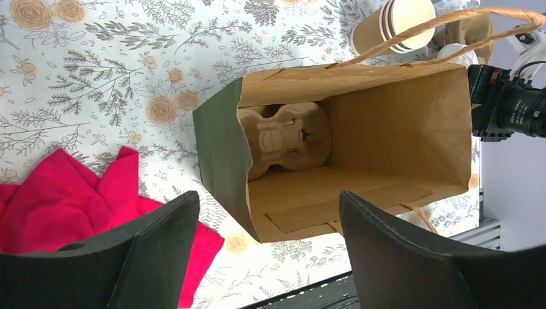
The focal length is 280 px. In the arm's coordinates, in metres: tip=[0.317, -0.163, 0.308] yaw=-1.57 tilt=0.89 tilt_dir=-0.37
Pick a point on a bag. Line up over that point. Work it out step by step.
Bag: pixel (396, 106)
Spot straight below the gripper: (235, 177)
Error right in the image ≈ 0.197 m
Error up in the image ≈ 0.067 m
Image right, in the arm's axes = (cos(yaw), sin(yaw)) = (cos(-1.57), sin(-1.57)) = (0.001, -1.000)
Image up, in the arm's axes = (-sin(yaw), cos(yaw)) = (1.000, 0.001)
Move = error right * image right + error up * image up = 0.197 * (0.001, -1.000) + 0.067 * (1.000, 0.001) = (0.067, -0.197) m
New position = tip + move = (0.317, -0.163) + (0.067, -0.197) = (0.384, -0.360) m
Distance to move = sqrt(0.067^2 + (-0.197)^2) = 0.208 m
Lined up before moving (within 0.02 m)? 0.208 >= 0.02, so no
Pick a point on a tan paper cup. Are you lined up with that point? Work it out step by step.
Tan paper cup: pixel (412, 12)
Spot straight below the gripper: (235, 177)
Error right in the image ≈ 0.304 m
Error up in the image ≈ 0.221 m
Image right, in the arm's axes = (cos(yaw), sin(yaw)) = (cos(-1.57), sin(-1.57)) = (0.001, -1.000)
Image up, in the arm's axes = (-sin(yaw), cos(yaw)) = (1.000, 0.001)
Move = error right * image right + error up * image up = 0.304 * (0.001, -1.000) + 0.221 * (1.000, 0.001) = (0.221, -0.304) m
New position = tip + move = (0.317, -0.163) + (0.221, -0.304) = (0.538, -0.467) m
Distance to move = sqrt(0.221^2 + (-0.304)^2) = 0.376 m
Lined up (within 0.02 m)? 0.376 >= 0.02, so no
